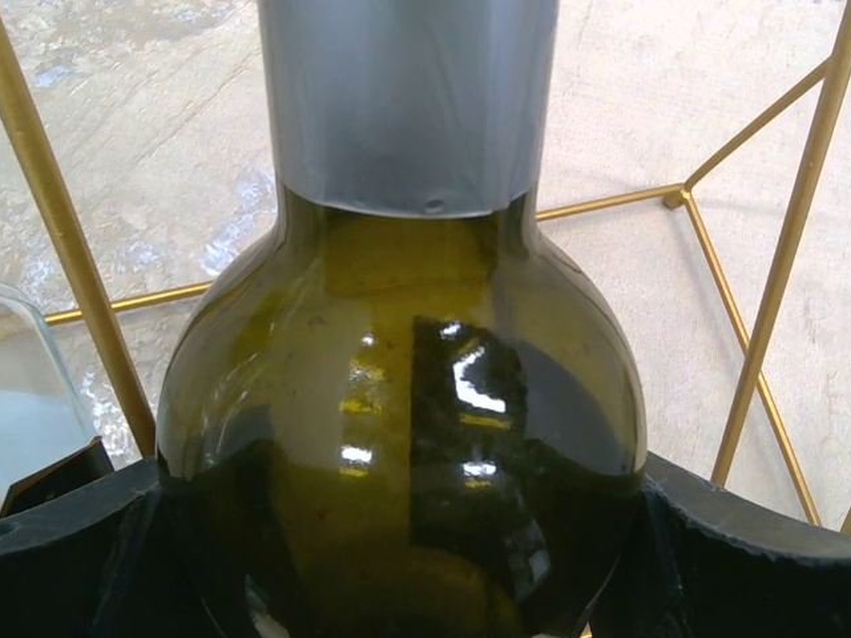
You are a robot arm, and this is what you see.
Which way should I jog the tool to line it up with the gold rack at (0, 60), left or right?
left

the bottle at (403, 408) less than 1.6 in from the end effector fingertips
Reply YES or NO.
NO

